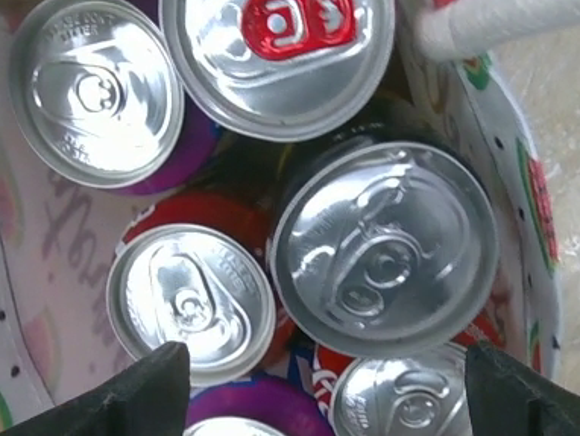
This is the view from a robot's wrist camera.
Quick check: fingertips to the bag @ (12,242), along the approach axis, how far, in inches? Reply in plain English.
Counting only the direction the gripper points, the bag @ (12,242) is ahead of the jaw tips by 1.8 in.
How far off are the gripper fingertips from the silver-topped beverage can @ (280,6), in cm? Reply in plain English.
The distance separating the silver-topped beverage can @ (280,6) from the fingertips is 8.2 cm.
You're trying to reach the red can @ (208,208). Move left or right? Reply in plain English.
The red can @ (208,208) lies to the gripper's left.
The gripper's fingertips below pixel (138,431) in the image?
No.
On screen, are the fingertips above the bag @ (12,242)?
No.
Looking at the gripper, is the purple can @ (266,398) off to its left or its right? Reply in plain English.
To bring the tool in line with the purple can @ (266,398), nudge it left.
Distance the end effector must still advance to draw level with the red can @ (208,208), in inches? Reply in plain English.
The approach depth from the fingertips to the red can @ (208,208) is about 2.1 in.
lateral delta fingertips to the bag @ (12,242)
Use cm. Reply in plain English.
Lining my fingers up with the bag @ (12,242) takes a sideways move of 9.8 cm left.
